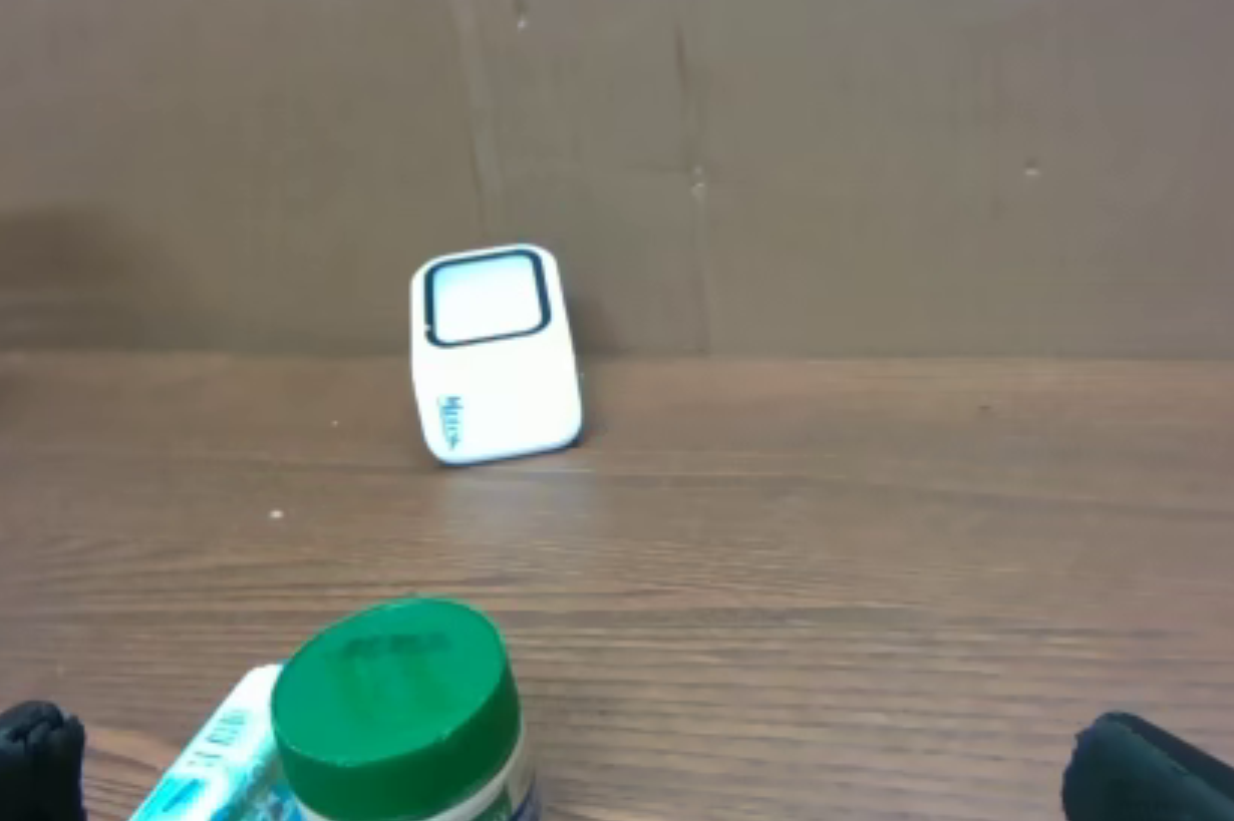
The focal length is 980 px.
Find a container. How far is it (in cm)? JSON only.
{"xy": [395, 696], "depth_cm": 26.0}
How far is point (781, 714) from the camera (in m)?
0.35
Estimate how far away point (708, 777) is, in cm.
32.8
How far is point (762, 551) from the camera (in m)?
0.44
